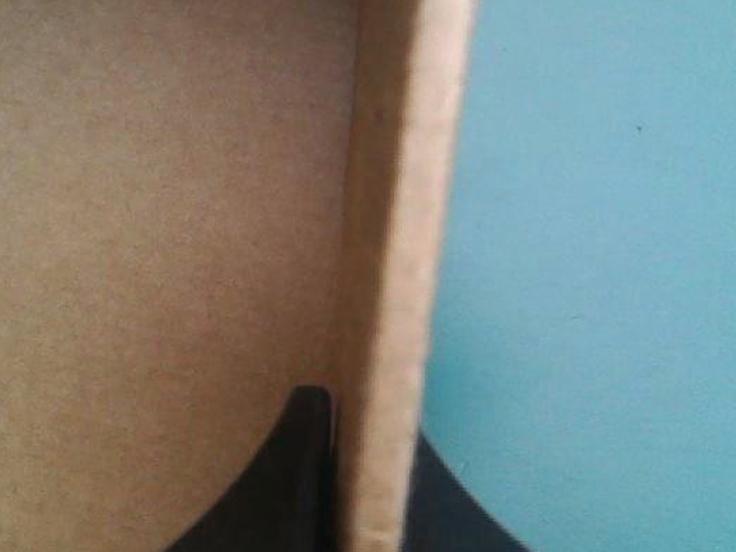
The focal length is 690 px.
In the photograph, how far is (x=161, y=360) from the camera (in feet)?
0.540

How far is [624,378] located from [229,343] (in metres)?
0.135

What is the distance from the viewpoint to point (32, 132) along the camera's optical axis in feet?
0.517

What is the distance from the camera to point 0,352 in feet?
0.540

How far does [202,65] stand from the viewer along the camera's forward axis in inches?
6.16

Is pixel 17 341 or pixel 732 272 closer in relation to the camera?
pixel 17 341

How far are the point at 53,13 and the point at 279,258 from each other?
0.076 metres

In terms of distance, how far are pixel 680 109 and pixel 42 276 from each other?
0.201 meters

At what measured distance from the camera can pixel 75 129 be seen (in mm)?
157

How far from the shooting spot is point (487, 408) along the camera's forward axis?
0.758 feet

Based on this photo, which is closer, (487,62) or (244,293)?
(244,293)

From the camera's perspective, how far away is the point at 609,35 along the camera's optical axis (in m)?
0.235

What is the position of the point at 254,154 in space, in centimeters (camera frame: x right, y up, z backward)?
(-2.6, 2.8, -15.9)

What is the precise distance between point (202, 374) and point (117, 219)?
42 mm

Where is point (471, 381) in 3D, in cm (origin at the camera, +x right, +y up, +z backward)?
(3.4, -3.5, -23.1)

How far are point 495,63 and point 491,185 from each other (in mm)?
42

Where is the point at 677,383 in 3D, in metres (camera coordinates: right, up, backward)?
(0.099, -0.034, -0.230)

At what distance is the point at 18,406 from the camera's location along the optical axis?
0.546 feet

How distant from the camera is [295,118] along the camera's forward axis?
0.158 metres

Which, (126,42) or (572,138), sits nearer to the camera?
(126,42)

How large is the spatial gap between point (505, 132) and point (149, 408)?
14.4 centimetres
